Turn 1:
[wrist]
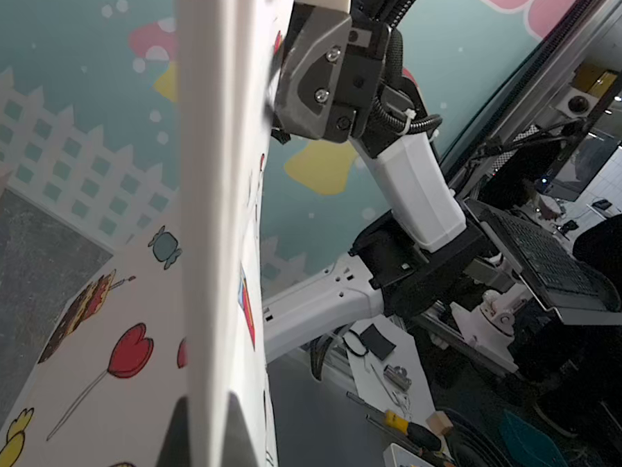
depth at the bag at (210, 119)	60 mm.
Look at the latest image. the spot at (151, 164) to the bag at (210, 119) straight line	761 mm.
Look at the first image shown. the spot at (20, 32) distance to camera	640 mm.
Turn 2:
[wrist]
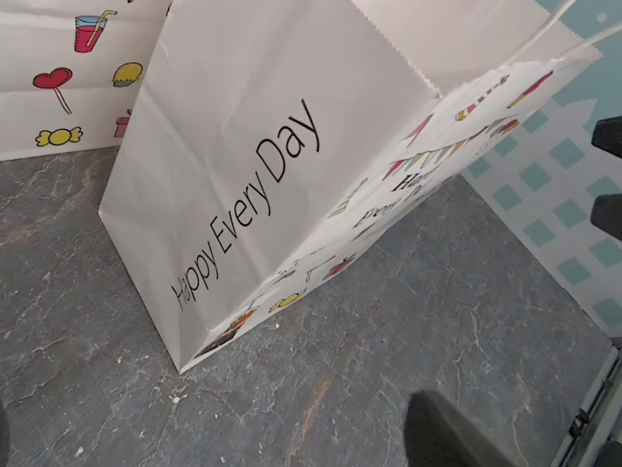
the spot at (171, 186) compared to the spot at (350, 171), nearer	The spot at (350, 171).
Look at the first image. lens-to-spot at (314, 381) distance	865 mm.
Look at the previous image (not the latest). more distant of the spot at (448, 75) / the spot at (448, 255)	The spot at (448, 75).
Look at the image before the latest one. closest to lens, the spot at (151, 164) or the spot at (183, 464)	The spot at (183, 464).
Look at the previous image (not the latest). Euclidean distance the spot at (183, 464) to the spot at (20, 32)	794 mm.
